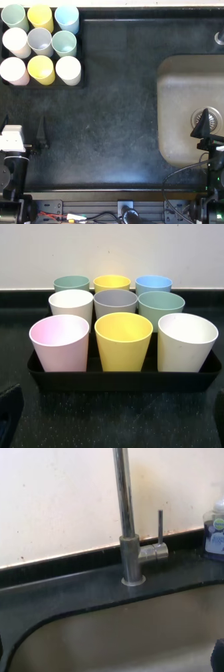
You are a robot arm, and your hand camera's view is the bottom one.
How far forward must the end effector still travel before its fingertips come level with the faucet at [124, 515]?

approximately 11.8 inches

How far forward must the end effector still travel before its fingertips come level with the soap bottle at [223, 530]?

approximately 13.8 inches

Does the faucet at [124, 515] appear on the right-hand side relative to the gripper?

yes

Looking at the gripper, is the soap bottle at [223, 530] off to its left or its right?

right

